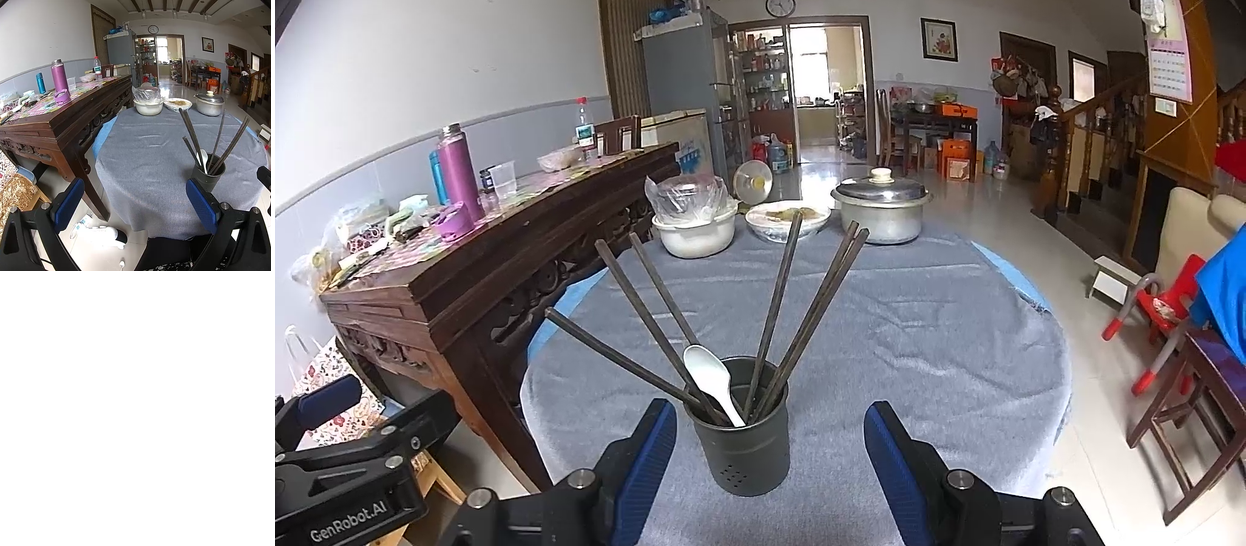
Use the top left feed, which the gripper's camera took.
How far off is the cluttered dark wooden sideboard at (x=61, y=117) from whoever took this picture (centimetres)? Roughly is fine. 36 centimetres
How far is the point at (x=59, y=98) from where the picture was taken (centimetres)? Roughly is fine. 41 centimetres
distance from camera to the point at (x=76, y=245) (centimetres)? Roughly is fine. 56 centimetres
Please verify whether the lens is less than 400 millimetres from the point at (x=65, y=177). No
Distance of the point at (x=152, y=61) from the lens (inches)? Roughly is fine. 169 inches
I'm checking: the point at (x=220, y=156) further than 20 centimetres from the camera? Yes
